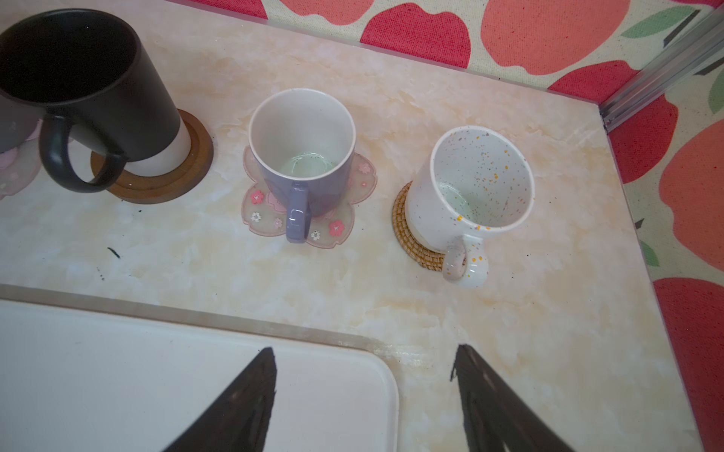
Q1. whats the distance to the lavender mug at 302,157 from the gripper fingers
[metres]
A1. about 0.243 m

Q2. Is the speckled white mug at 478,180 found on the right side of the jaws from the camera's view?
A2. yes

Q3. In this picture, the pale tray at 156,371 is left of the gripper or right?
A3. left

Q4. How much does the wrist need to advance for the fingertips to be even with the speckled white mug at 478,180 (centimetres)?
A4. about 19.5 cm

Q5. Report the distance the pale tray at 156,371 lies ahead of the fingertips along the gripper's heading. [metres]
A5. about 0.070 m

